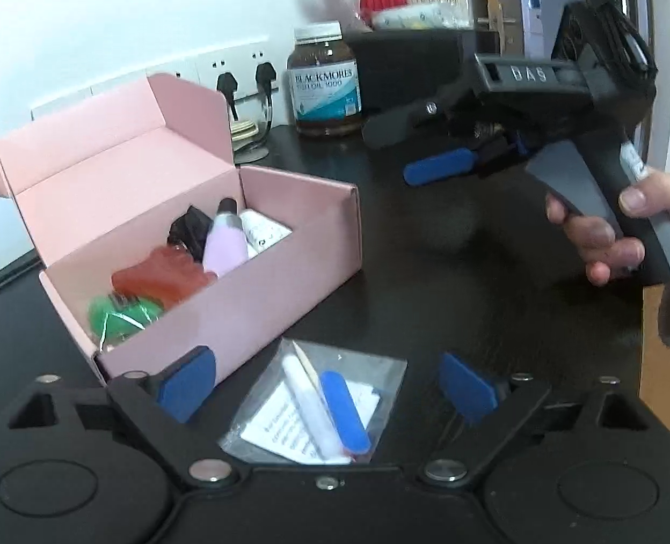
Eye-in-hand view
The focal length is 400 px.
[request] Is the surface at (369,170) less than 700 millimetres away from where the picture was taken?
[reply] Yep.
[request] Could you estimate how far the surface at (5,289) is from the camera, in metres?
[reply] 0.314 metres.
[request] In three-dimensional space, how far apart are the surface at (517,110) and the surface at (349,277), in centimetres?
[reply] 14.8 centimetres.
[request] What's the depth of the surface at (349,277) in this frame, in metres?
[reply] 0.264 metres.
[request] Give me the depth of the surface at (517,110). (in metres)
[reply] 0.166 metres.
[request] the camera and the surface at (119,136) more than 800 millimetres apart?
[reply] Nope.
